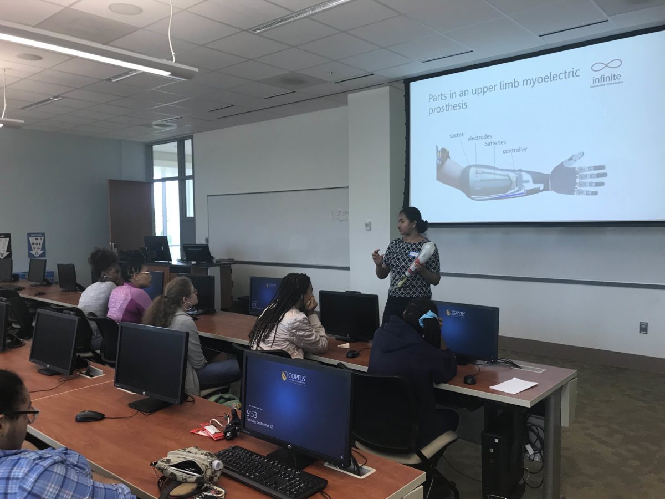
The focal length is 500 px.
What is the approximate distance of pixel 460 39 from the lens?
4727 millimetres

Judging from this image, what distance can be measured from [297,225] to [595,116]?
14.8 feet

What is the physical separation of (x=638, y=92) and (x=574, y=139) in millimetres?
644

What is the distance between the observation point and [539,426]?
2.94m

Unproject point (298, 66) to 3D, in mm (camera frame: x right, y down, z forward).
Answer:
(-370, -1989, 5469)

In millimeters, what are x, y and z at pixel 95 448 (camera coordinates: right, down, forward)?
(-942, 790, 2002)

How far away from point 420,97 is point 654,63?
2.33 meters

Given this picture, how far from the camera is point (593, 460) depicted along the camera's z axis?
3238mm

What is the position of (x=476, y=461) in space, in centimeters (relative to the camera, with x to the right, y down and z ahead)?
(93, 137, 325)

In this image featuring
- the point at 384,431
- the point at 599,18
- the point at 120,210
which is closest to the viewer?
the point at 384,431

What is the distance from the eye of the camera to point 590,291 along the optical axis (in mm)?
5211

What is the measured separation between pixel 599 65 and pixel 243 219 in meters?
5.91

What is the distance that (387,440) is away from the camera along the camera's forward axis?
2379 mm

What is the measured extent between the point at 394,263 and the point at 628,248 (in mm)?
2592

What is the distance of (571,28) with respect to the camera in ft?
14.7

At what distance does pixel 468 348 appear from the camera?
3086mm

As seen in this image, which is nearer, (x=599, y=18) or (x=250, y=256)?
(x=599, y=18)

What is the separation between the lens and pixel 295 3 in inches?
153

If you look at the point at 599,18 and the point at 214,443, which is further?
the point at 599,18

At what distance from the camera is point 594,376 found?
15.8 ft

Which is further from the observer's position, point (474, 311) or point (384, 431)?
point (474, 311)

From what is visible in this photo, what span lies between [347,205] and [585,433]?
4531mm

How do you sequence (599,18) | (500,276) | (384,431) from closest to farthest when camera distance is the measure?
(384,431)
(599,18)
(500,276)
